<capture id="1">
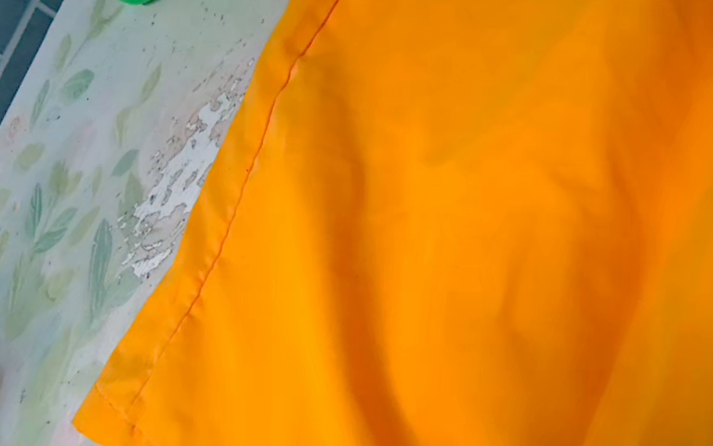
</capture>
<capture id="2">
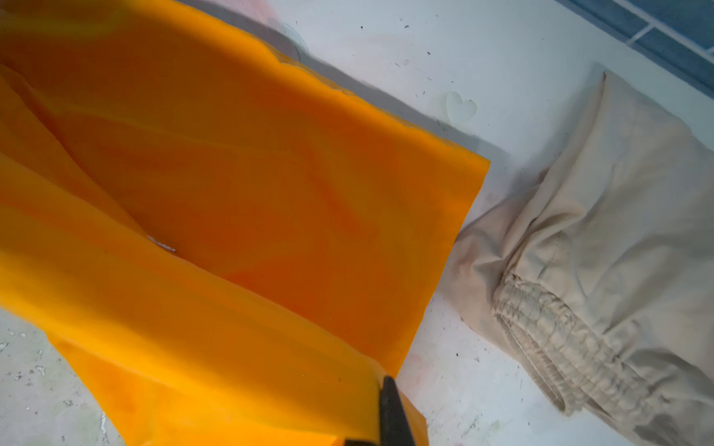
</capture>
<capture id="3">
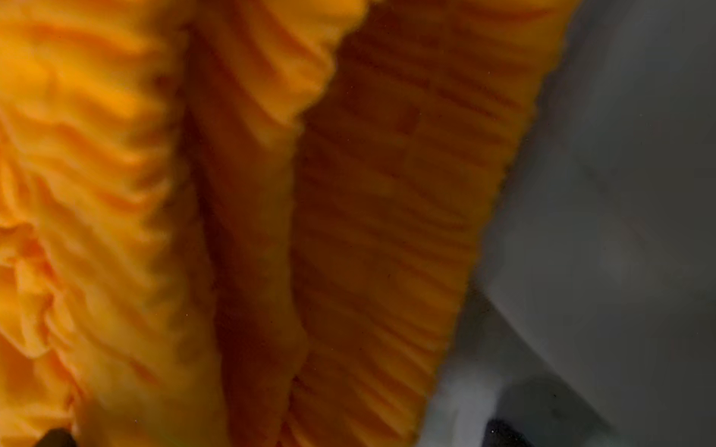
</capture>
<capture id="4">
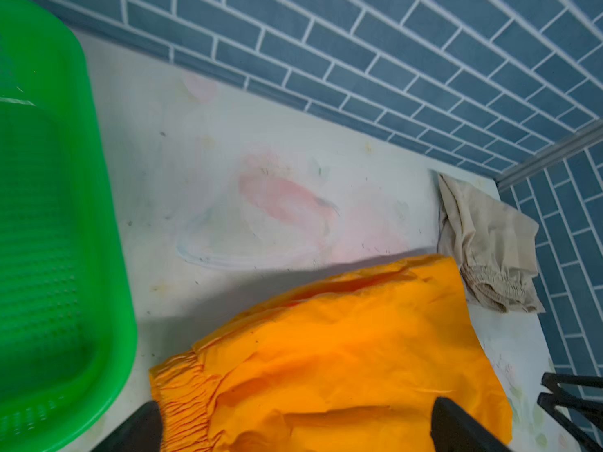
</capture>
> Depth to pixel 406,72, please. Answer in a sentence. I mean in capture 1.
Relative to the camera, pixel 406,72 sits at a depth of 23.8cm.
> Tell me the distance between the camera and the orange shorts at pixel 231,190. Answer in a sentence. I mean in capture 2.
The range from the camera to the orange shorts at pixel 231,190 is 26.7cm.
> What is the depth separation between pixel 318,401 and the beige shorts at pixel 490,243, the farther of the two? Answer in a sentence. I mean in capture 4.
The depth offset of the beige shorts at pixel 490,243 relative to pixel 318,401 is 28.3cm.
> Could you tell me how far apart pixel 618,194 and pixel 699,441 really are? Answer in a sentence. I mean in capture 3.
From pixel 618,194 to pixel 699,441 it is 3.8cm.
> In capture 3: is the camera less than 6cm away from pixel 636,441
No.
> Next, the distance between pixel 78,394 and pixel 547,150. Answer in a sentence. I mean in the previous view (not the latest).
The distance of pixel 78,394 from pixel 547,150 is about 8.3cm.
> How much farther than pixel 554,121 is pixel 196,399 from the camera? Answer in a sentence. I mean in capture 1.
Seen from the camera, pixel 196,399 lies further off than pixel 554,121 by about 7.5cm.
